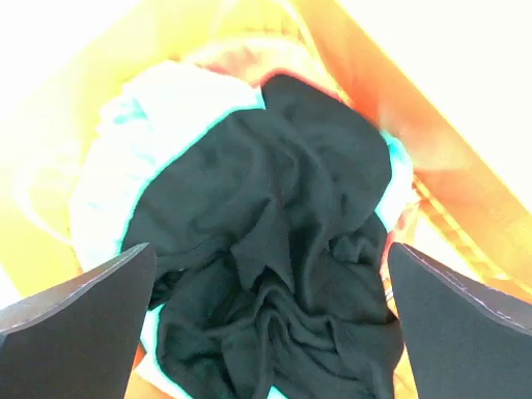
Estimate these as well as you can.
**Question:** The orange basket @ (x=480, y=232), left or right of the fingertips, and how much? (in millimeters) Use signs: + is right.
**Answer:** +153

